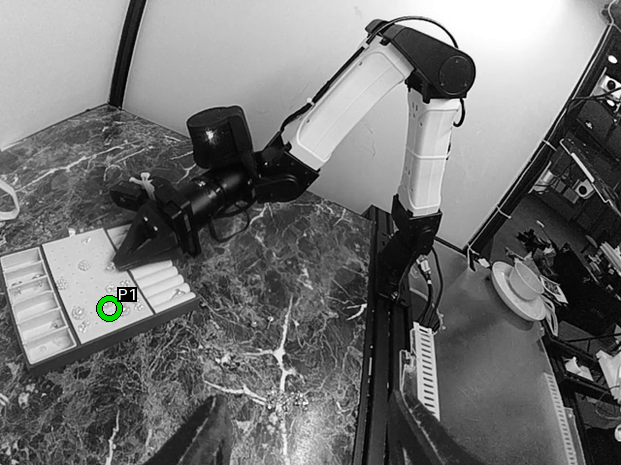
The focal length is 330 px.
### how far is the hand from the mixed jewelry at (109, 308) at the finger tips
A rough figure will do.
My estimate: 30 cm.

